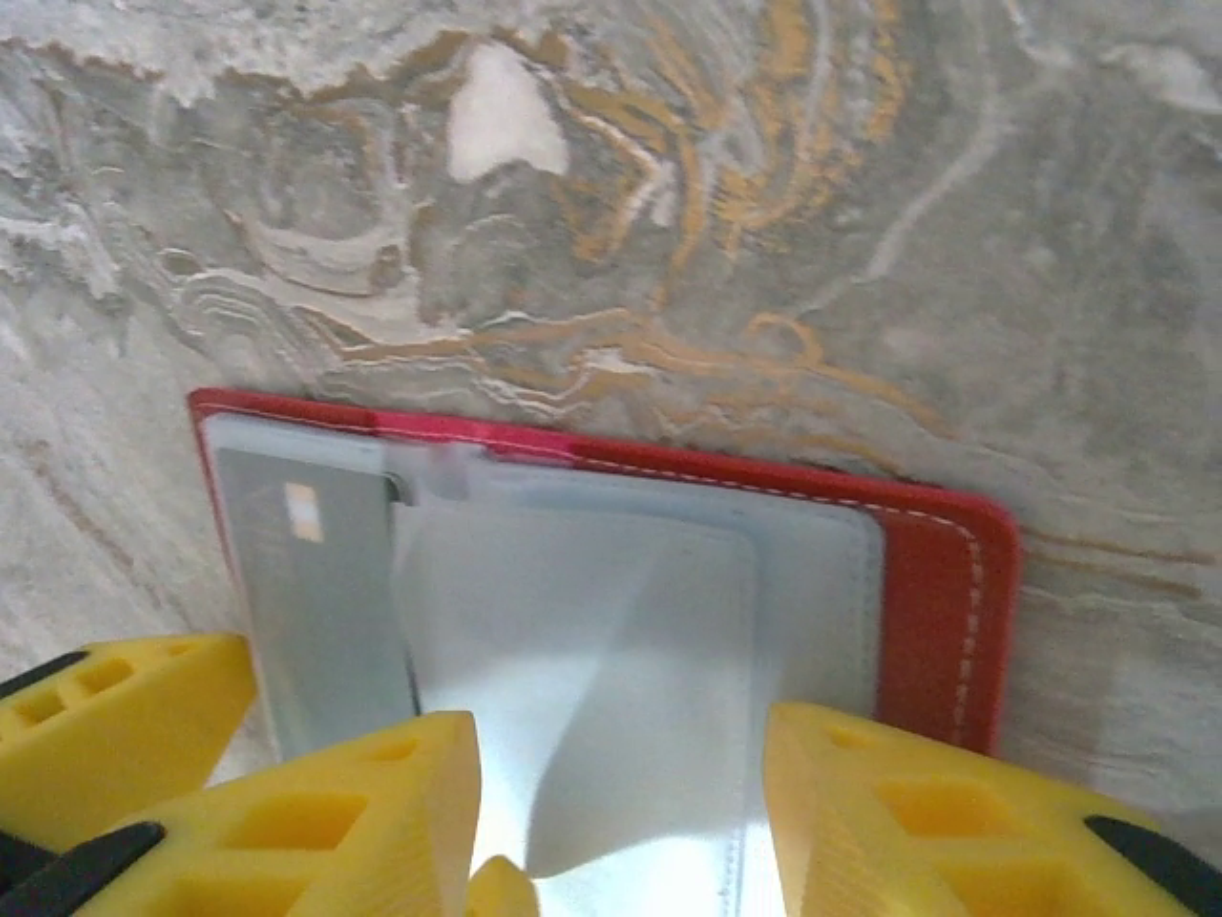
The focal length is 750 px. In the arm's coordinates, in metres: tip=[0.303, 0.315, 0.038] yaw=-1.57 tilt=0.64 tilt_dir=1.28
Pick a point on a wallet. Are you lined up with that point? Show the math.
Wallet: pixel (617, 600)
Going straight down, the gripper lands at: (678, 690)
Offset right in the picture ≈ -0.010 m
Offset up in the picture ≈ 0.012 m
Picture right, in the arm's axes = (cos(yaw), sin(yaw)) = (cos(-1.57), sin(-1.57)) = (0.001, -1.000)
Picture up, in the arm's axes = (-sin(yaw), cos(yaw)) = (1.000, 0.001)
Move = offset right × picture right + offset up × picture up = -0.010 × (0.001, -1.000) + 0.012 × (1.000, 0.001) = (0.012, 0.010) m
Target = tip + move = (0.303, 0.315) + (0.012, 0.010) = (0.315, 0.325) m
Length of the move = √(0.012² + 0.010²) = 0.016 m
Lined up (within 0.02 m)? 0.016 < 0.02, so yes
